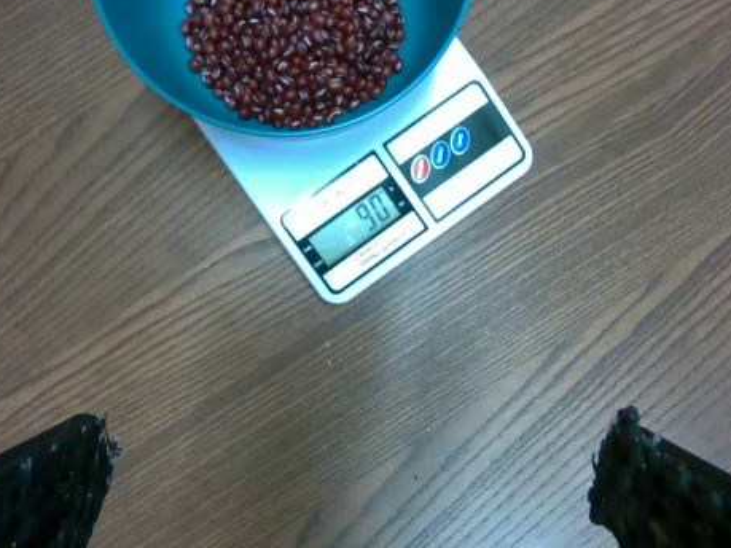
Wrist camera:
Along where the gripper points, the separation between its tips and the white scale at [362, 190] is 21.7 centimeters.
